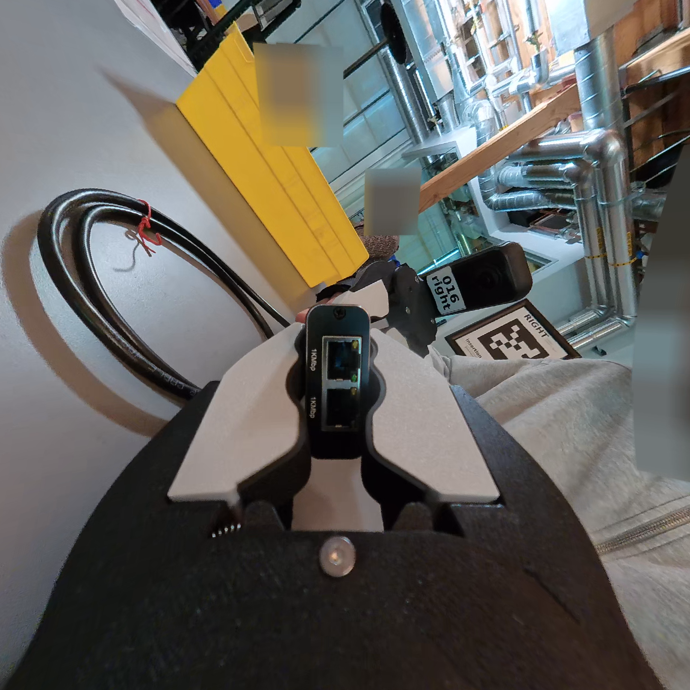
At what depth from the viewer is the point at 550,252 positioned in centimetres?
325.6

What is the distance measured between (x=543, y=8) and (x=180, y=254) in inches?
132.43

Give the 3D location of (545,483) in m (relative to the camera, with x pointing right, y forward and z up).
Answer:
(0.043, 0.065, -0.030)

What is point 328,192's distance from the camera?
1.289 feet

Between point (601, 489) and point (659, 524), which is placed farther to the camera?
point (601, 489)

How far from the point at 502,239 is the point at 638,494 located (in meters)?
4.289

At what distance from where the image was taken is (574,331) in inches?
121.07

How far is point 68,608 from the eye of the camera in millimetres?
46

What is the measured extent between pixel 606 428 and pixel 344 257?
0.370m

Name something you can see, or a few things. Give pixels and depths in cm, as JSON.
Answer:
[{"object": "framed marker board", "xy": [509, 340], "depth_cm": 97.7}, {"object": "small black switch", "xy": [339, 383], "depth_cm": 9.8}]

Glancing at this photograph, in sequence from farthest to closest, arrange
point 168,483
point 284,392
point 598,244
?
point 598,244, point 284,392, point 168,483

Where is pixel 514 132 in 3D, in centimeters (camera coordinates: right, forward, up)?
(140.3, 256.3, 176.8)

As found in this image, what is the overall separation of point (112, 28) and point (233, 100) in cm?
11.5

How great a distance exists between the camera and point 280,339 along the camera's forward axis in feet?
0.373

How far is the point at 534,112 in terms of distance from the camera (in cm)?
255.4

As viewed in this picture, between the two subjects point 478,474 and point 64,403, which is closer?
point 478,474

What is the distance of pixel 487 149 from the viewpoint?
2606 millimetres

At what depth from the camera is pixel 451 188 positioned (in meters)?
2.749
